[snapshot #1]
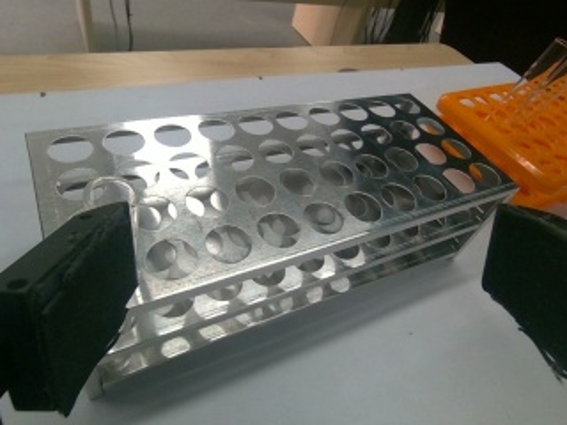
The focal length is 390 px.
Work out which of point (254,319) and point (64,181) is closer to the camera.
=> point (64,181)
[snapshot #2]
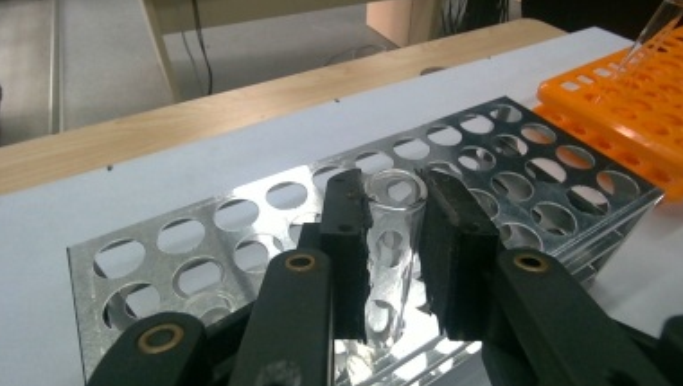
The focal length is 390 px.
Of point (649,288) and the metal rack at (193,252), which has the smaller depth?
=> the metal rack at (193,252)
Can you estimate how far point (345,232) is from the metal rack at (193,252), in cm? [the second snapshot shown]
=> around 9.3cm
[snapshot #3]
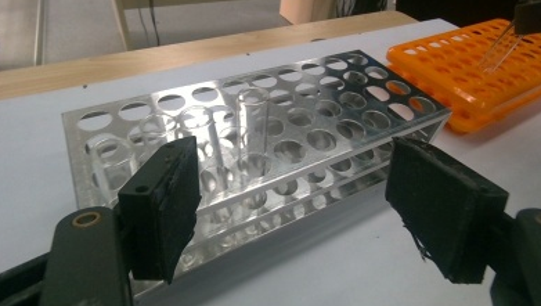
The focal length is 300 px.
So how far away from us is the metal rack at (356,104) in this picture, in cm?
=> around 21.5cm
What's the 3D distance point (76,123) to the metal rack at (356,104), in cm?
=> around 18.1cm
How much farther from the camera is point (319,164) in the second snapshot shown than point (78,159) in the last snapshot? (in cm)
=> 3.6cm
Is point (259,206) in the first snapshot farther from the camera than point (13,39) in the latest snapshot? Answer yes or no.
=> no
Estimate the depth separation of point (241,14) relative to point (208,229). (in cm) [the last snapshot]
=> around 205.5cm
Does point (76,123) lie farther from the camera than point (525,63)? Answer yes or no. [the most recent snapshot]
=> no
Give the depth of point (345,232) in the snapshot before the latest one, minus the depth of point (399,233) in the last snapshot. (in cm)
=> -14.9cm
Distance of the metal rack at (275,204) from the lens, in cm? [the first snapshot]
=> around 17.4cm
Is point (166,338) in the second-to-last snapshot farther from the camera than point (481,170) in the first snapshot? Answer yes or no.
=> no
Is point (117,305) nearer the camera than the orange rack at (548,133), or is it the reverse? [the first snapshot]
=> point (117,305)
